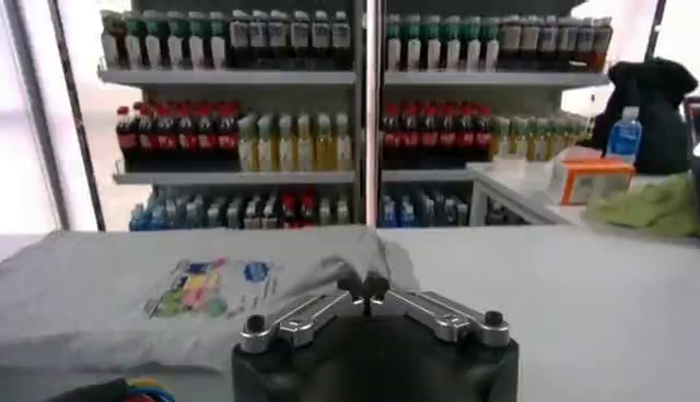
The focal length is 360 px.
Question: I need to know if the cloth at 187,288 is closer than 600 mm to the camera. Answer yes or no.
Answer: yes

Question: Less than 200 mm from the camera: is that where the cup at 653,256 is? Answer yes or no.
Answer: no cup in view

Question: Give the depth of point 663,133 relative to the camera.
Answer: about 1074 mm

